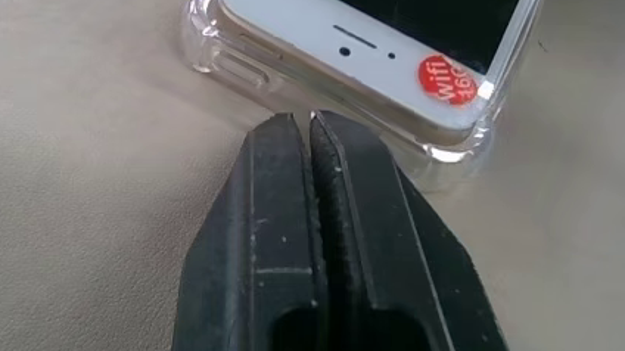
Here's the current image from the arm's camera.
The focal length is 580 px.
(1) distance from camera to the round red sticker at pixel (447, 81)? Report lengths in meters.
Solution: Looks like 0.107 meters.
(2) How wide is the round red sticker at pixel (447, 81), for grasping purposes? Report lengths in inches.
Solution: Best guess: 0.4 inches.
